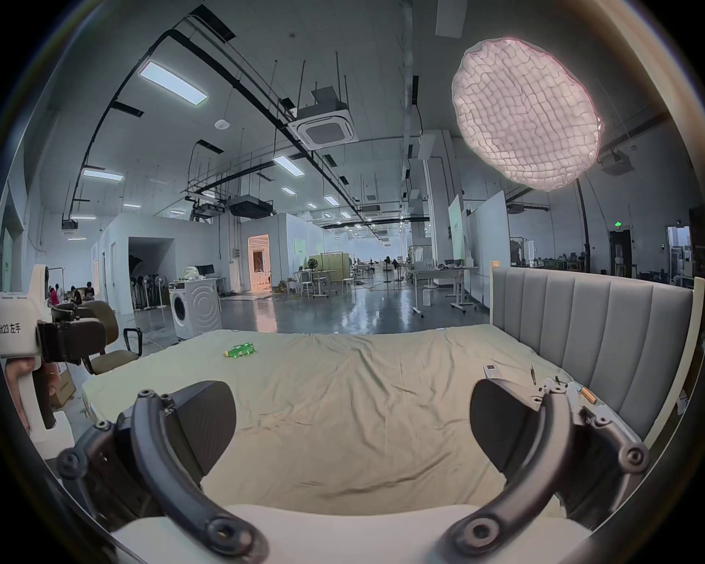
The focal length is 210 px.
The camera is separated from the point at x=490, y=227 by 2.8 m.
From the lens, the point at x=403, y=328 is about 2.8 m away.
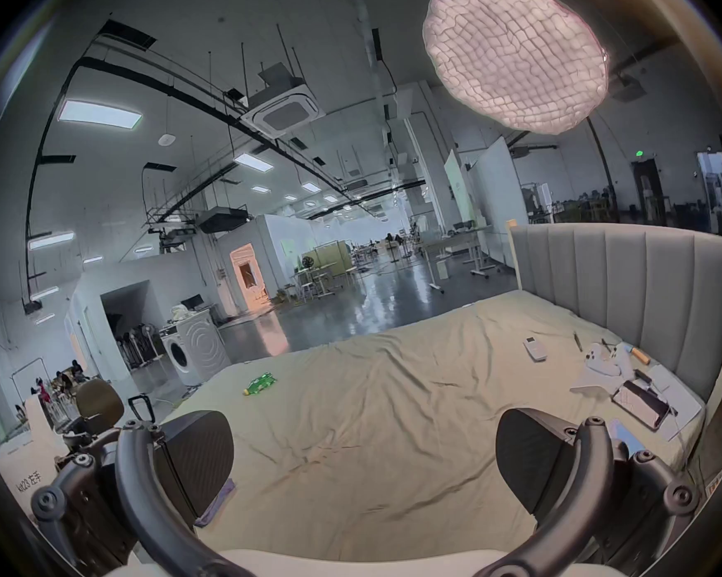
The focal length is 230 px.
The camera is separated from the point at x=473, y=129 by 5.7 m.
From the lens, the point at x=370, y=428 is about 0.6 m away.
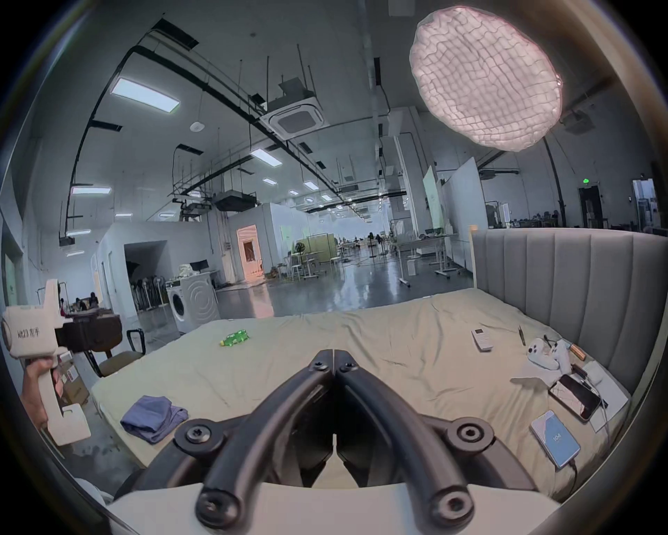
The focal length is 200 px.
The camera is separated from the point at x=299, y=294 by 4.2 m.
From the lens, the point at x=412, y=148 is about 5.3 m away.
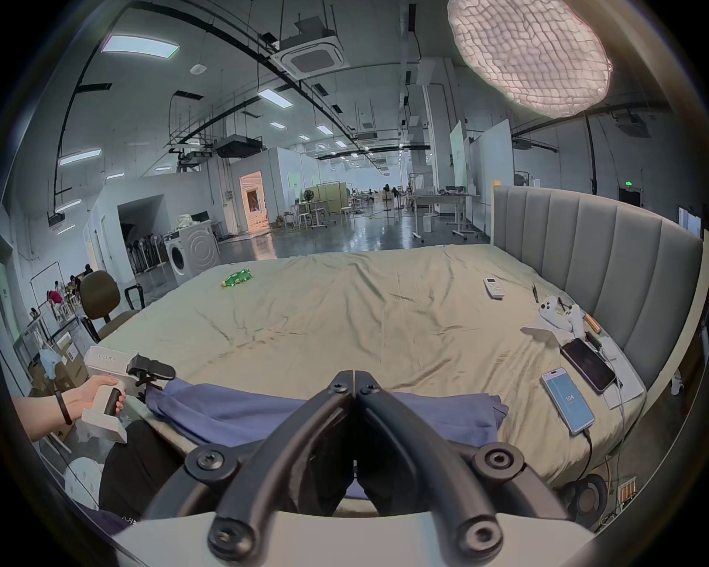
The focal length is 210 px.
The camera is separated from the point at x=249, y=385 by 0.4 m.
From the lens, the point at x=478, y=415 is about 0.2 m away.
